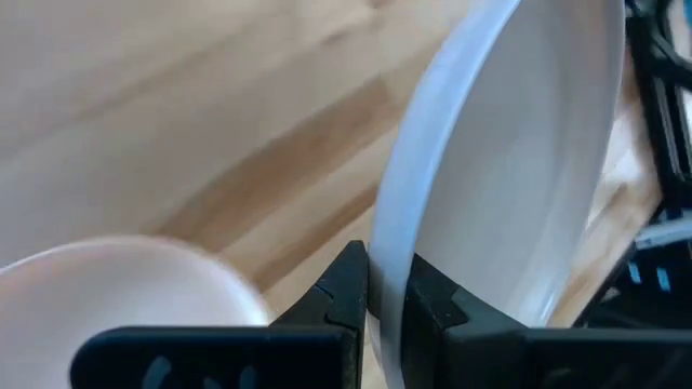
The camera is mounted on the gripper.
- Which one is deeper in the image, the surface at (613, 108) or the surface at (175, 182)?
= surface at (175, 182)
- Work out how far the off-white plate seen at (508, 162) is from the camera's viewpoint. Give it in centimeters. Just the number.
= 16.0
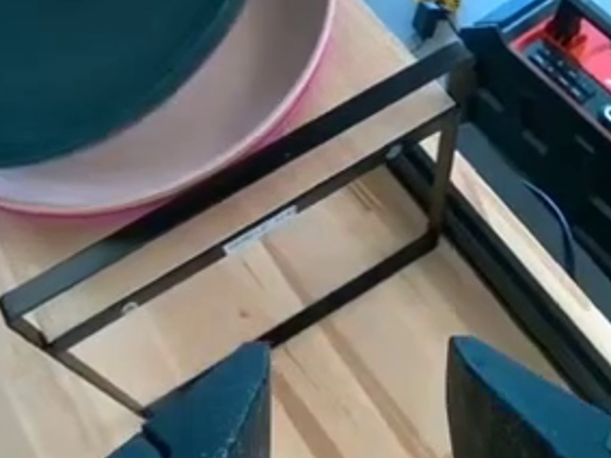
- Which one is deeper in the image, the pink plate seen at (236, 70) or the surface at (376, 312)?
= surface at (376, 312)
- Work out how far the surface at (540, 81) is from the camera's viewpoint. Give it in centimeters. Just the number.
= 104.5
